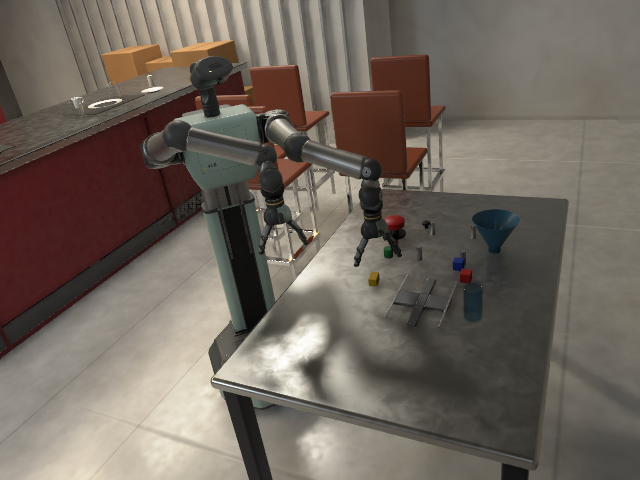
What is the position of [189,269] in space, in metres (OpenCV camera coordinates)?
(-0.936, 0.212, 3.784)

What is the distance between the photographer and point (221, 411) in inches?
99.23

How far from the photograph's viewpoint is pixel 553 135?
5.179 m

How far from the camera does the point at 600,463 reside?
201.8 cm

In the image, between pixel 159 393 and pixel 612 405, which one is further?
pixel 159 393

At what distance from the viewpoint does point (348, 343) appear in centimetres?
159.9

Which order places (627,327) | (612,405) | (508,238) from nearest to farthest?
(508,238)
(612,405)
(627,327)

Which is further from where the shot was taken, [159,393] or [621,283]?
[621,283]

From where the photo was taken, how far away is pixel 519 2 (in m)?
5.200

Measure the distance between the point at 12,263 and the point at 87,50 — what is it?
4447 millimetres

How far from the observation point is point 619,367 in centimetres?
243.1

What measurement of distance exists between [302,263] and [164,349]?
110.0 cm

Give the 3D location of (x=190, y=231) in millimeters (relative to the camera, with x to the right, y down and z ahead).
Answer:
(-1067, -70, 4345)

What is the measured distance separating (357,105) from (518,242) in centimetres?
118.0

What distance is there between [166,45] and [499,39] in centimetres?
372.0

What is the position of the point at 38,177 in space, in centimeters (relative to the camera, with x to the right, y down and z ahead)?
(-172.7, -38.3, 323.4)

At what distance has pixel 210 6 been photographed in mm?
5651

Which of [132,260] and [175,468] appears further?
[132,260]

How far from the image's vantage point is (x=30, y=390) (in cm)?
284.3

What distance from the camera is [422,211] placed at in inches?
91.12

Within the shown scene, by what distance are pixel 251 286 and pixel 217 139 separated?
1.031 m

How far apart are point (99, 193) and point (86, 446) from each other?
182.5cm

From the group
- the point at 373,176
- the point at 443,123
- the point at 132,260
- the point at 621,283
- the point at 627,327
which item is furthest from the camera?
the point at 443,123
